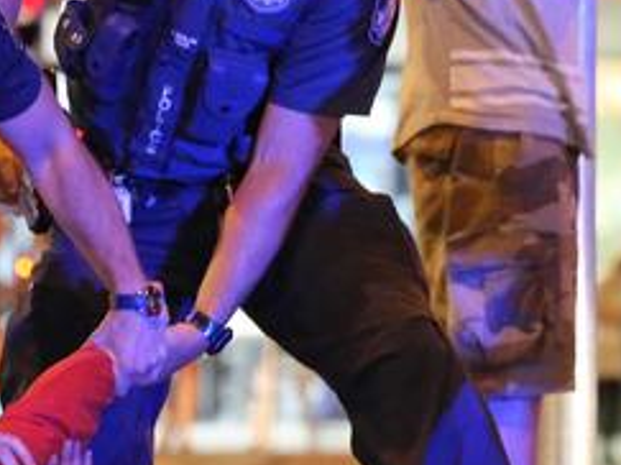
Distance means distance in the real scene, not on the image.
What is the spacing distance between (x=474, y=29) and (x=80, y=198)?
5.83 feet

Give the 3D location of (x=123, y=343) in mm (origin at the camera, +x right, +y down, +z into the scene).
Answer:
(-345, 205, 11515)

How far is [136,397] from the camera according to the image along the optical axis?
12293 millimetres

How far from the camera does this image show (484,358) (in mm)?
13103

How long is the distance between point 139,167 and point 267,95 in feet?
1.07

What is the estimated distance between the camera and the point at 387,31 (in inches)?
478

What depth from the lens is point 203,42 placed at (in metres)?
11.9

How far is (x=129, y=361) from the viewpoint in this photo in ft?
37.7

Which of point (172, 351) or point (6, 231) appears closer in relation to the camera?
point (172, 351)

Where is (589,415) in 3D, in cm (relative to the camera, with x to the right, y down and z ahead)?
(61, 40, 1362)

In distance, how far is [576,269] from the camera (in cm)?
1331

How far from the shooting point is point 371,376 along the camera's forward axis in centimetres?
1160

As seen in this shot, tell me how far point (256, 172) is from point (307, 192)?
20 cm

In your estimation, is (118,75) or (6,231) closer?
(118,75)

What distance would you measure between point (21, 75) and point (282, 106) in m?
0.65

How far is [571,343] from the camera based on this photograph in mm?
13228

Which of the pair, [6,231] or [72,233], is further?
[6,231]

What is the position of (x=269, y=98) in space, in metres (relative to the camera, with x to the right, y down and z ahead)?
(-0.08, -0.26, 12.00)

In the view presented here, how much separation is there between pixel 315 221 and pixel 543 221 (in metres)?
1.12

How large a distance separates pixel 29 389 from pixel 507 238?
1.70 metres

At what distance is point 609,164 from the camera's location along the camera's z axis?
169ft
